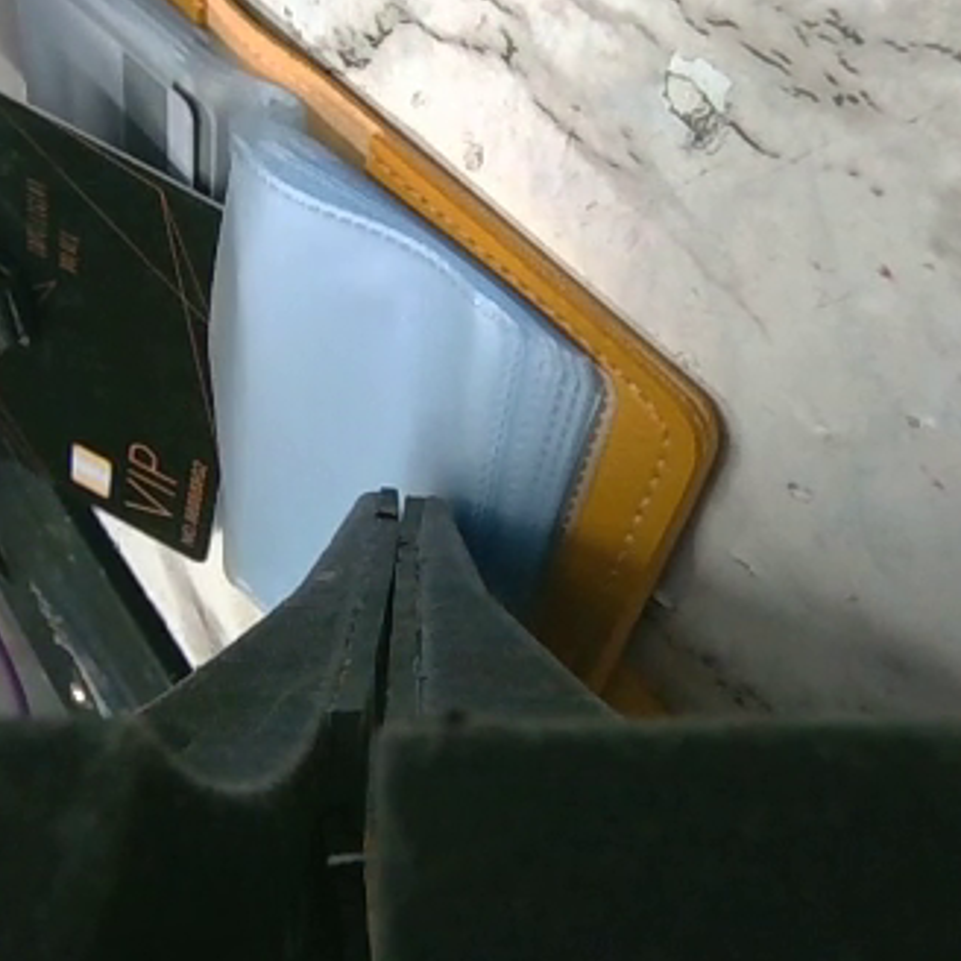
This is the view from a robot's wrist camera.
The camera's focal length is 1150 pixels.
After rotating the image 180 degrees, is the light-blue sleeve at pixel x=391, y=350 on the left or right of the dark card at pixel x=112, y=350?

Left.

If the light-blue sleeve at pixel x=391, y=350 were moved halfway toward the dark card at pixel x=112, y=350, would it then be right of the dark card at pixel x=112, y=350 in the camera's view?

Yes.

